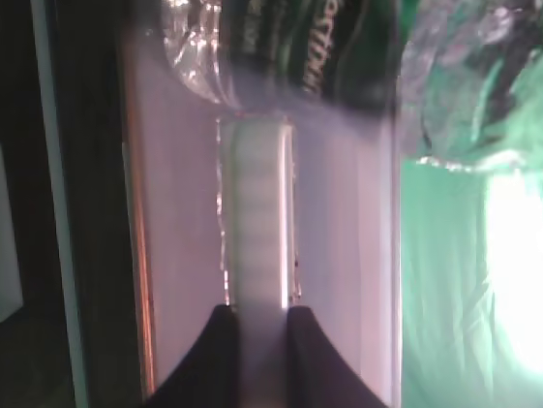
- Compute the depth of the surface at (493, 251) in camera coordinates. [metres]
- 0.508 metres
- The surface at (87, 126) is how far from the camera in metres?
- 0.254 metres
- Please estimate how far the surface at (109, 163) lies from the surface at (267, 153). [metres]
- 0.178 metres
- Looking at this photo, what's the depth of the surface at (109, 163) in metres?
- 0.257 metres
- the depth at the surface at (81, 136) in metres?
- 0.256 metres
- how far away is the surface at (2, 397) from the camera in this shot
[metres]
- 0.278 metres
